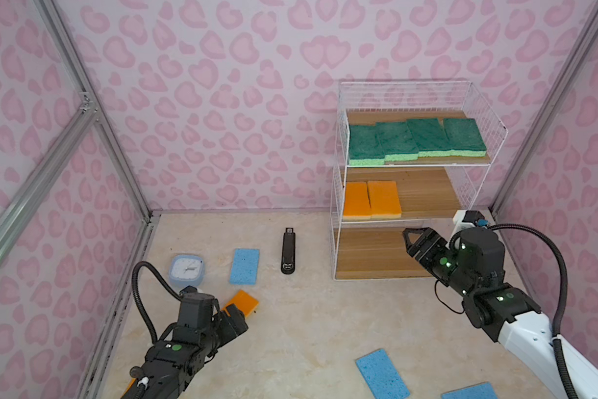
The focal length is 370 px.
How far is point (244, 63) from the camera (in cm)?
90.2
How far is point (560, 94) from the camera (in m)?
0.928
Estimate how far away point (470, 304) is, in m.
0.589
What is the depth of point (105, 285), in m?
1.045
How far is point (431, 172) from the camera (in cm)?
97.3
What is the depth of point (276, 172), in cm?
114.5
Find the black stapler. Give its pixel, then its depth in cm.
(288, 252), 108.2 cm
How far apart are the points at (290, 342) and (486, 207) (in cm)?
82.9
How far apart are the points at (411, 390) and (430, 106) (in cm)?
71.8
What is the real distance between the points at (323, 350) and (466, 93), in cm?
75.1
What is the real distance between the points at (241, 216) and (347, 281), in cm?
42.5
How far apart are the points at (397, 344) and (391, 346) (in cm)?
1.8
